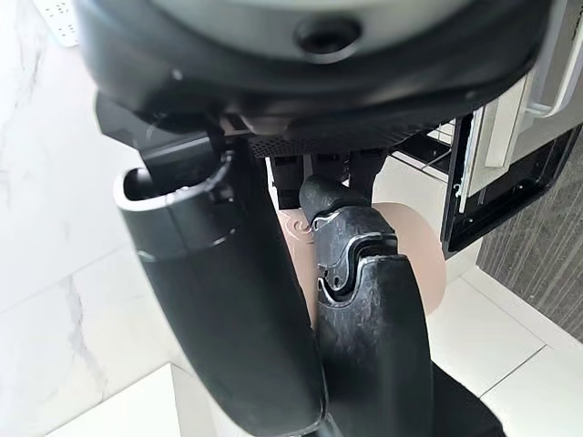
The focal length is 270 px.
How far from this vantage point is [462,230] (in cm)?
38.4

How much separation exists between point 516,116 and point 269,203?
32.7 cm

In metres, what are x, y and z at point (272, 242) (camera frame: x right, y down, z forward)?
(-0.004, 0.004, 0.069)

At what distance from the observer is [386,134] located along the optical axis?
7.3 cm

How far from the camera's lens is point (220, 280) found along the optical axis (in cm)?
6.2

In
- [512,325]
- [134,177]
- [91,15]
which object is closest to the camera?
[91,15]

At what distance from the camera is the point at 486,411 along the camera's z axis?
0.384 feet

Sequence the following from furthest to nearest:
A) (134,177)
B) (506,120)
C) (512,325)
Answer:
(512,325) → (506,120) → (134,177)

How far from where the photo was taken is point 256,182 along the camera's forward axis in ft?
0.216

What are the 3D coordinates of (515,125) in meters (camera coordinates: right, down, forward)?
(0.231, -0.105, 0.282)

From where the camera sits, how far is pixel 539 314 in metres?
0.947

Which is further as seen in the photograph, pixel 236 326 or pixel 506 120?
pixel 506 120

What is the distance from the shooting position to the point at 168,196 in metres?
0.056

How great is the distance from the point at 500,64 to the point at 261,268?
6.2 centimetres

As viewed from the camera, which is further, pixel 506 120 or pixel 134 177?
pixel 506 120

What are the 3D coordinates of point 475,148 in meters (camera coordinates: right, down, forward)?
(0.184, -0.079, 0.276)

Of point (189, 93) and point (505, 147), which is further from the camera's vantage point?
point (505, 147)

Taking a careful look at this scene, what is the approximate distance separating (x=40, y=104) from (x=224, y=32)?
817 mm

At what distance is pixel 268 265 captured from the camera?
2.68 inches

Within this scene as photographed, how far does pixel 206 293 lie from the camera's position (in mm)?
63

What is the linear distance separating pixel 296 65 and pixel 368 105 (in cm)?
1.7

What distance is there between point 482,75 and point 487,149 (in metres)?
0.296

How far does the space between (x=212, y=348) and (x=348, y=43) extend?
7.4 centimetres
